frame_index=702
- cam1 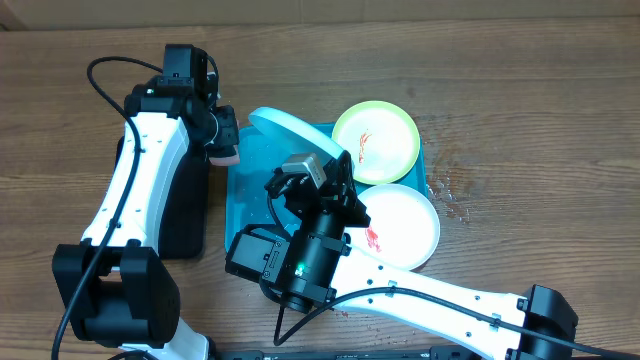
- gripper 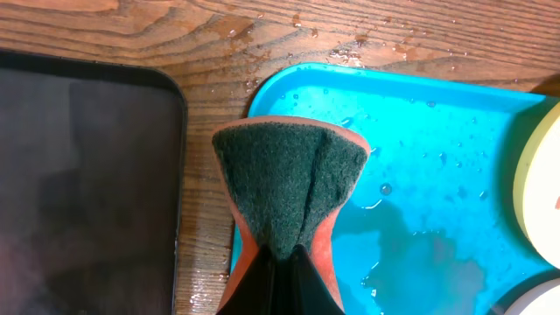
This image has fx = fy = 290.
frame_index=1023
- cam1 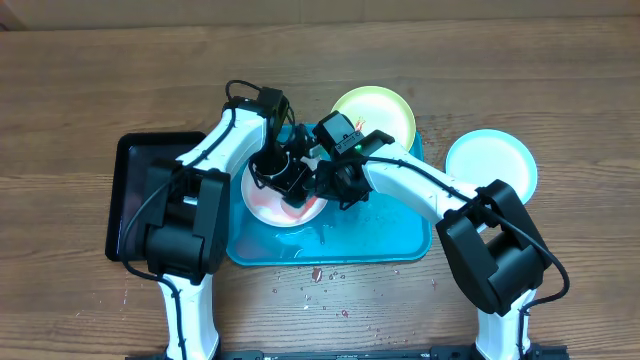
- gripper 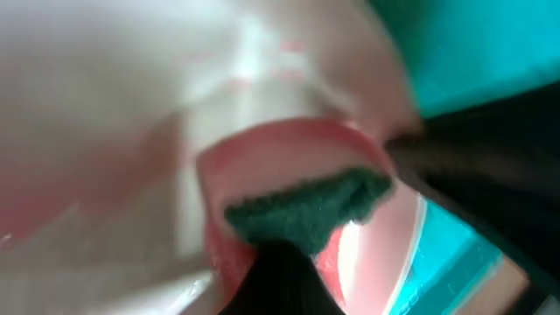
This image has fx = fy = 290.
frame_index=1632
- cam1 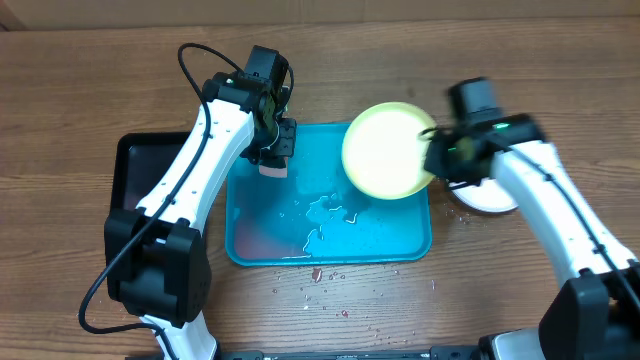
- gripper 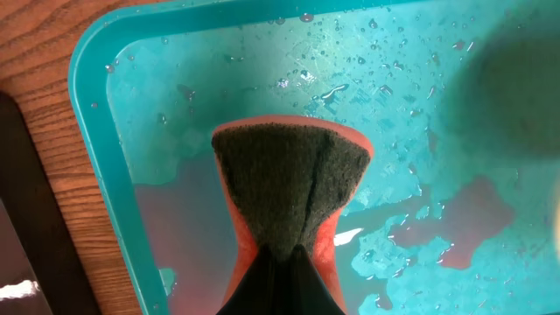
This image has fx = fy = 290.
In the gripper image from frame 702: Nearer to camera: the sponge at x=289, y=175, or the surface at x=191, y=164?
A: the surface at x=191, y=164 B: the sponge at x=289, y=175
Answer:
B
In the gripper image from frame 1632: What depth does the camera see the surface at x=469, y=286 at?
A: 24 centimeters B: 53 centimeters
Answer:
A
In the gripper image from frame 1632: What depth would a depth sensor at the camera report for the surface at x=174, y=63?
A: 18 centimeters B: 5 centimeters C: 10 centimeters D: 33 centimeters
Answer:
A
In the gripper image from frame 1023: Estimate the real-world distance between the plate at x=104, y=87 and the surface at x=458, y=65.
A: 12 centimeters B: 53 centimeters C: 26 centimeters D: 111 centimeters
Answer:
A
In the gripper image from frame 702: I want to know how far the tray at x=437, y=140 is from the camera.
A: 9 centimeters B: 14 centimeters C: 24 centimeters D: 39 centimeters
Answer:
C
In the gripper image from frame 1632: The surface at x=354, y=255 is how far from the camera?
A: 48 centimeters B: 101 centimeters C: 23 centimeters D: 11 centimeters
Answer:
C
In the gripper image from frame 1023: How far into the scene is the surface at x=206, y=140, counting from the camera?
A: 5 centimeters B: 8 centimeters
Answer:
B
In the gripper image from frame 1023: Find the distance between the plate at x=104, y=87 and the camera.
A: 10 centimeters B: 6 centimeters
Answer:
B
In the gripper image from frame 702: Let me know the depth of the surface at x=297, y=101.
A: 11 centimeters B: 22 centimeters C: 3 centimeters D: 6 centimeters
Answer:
B
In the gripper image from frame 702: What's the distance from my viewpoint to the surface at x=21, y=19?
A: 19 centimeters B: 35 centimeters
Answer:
A
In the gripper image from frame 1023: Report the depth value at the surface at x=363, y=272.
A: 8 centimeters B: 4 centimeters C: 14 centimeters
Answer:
C
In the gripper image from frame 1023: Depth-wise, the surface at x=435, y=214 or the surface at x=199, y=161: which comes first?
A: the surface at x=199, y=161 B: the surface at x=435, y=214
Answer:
A
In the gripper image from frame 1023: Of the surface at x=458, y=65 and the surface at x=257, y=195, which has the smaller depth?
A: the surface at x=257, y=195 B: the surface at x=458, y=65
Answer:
A
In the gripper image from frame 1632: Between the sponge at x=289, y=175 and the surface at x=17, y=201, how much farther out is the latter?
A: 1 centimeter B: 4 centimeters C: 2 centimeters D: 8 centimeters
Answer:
D
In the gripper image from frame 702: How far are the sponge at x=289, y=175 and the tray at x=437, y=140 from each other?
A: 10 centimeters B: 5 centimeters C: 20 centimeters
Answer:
C
